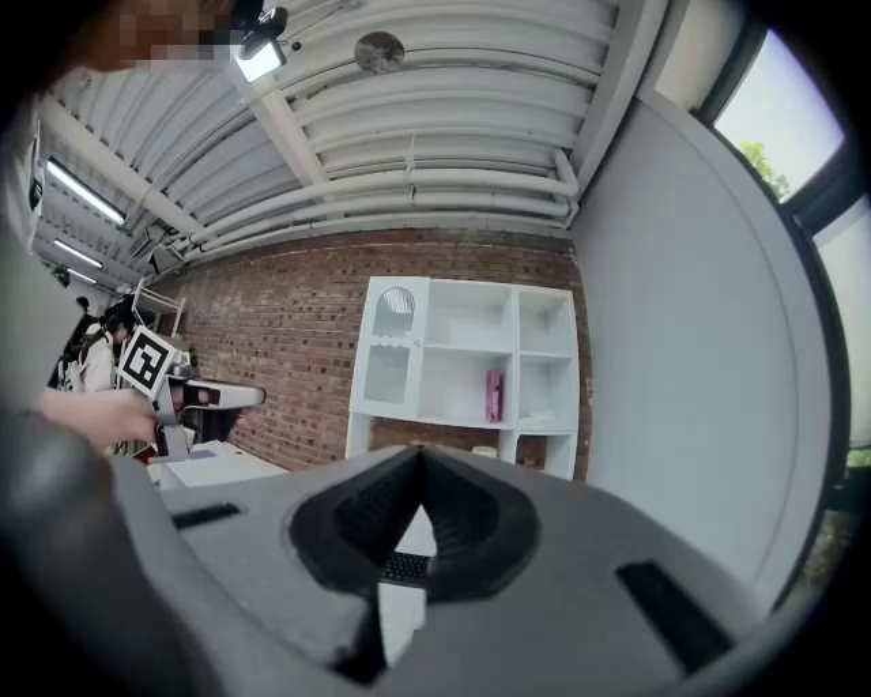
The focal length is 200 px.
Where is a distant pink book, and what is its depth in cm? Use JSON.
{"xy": [494, 396], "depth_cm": 88.8}
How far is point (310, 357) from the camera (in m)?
1.236
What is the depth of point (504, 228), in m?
1.322
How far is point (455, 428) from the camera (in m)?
1.075
